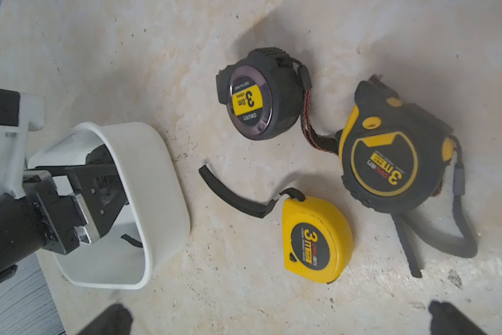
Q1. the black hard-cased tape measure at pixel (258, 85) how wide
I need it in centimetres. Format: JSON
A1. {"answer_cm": 6}

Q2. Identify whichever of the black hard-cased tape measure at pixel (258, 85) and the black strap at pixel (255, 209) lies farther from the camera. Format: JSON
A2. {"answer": "black strap"}

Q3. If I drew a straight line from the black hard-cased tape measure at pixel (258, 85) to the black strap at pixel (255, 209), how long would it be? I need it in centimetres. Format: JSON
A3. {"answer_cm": 12}

